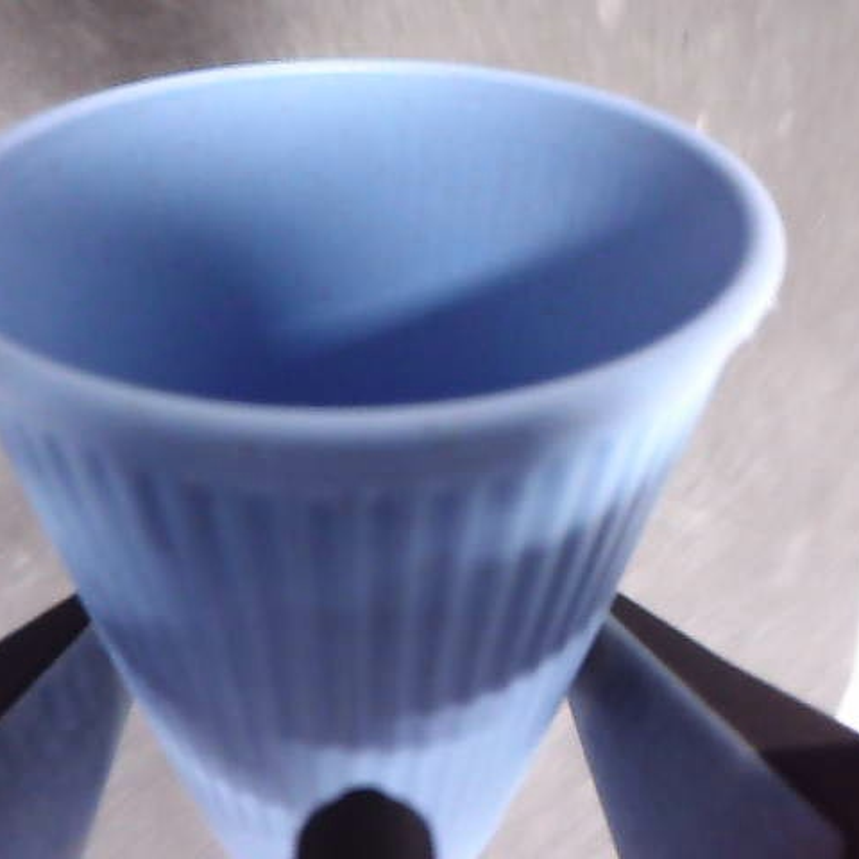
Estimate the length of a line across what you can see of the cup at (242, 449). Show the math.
Real size ≈ 8.6 cm
Opposite edges: (124, 674), (444, 66)
Size in pixels = √((444 − 124)² + (674 − 66)²) = 687 px
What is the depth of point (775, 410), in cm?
51.7
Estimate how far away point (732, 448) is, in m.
0.490
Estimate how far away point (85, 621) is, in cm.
10.4
